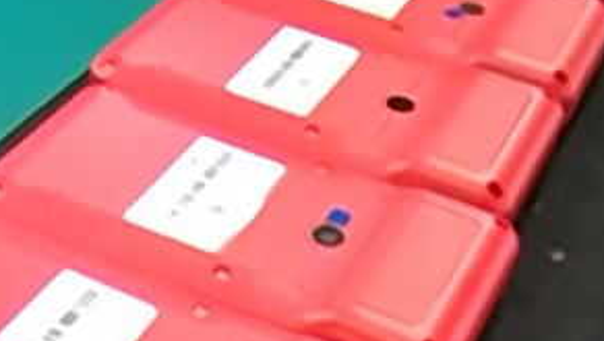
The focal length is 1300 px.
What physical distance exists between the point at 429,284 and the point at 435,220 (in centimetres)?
2.5

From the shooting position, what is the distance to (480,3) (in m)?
0.40

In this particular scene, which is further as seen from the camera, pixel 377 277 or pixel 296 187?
pixel 296 187

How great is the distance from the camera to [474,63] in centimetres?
37.1

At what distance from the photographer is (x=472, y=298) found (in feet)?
0.94

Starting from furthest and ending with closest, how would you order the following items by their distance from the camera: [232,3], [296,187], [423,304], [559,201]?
[232,3] > [559,201] > [296,187] > [423,304]

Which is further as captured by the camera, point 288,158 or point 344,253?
point 288,158

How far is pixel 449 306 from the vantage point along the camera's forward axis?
28.5 cm

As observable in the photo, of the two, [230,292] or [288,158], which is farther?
[288,158]

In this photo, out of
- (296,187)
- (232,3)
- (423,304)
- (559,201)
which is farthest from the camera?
(232,3)

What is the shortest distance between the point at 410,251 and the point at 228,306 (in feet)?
0.15

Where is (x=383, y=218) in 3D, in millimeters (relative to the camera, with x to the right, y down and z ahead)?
(19, 11, 310)

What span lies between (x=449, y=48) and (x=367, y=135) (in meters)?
0.05

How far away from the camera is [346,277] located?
29.1 cm

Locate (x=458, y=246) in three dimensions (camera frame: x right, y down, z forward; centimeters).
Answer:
(3.6, 1.8, 30.2)

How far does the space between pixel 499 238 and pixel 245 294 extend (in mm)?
64

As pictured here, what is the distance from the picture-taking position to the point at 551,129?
365 mm

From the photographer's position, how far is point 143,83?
13.76 inches

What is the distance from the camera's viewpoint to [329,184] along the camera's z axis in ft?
1.05

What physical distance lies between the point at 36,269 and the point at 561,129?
159 mm

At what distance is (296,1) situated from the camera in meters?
0.39

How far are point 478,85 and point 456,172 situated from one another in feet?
0.15

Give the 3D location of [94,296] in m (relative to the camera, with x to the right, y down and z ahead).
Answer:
(-0.044, 0.027, 0.276)
